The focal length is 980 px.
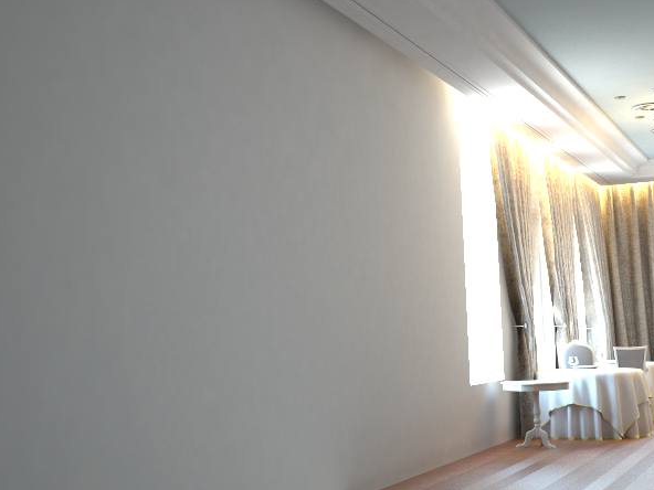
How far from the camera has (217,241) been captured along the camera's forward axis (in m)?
6.62

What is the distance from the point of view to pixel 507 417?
1248 cm

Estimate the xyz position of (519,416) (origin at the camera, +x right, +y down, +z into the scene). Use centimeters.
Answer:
(255, 227, 1298)

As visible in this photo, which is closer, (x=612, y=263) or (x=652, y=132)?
(x=652, y=132)

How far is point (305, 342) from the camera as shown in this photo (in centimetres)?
767

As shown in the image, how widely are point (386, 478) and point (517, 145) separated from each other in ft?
19.9

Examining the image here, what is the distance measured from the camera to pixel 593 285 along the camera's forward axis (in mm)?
17003

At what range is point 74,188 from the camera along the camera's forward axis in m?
5.36

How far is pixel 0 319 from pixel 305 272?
3254 mm

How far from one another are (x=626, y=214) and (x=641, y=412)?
6.62m

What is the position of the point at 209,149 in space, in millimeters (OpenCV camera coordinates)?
(-793, -645, 6605)

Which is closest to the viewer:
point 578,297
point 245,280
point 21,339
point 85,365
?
point 21,339

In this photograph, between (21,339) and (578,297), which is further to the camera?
(578,297)

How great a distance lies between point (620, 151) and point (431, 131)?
20.5 feet

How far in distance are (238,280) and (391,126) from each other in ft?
11.0

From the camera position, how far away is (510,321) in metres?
12.9

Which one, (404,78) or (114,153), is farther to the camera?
(404,78)

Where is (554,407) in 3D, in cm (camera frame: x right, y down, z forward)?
(287, 206, 1240)

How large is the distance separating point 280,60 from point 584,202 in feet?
34.1

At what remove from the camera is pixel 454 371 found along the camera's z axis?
1077 centimetres

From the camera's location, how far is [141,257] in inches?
231

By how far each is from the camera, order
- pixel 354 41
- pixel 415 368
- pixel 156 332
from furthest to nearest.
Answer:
1. pixel 415 368
2. pixel 354 41
3. pixel 156 332

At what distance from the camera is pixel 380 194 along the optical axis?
9.23 m
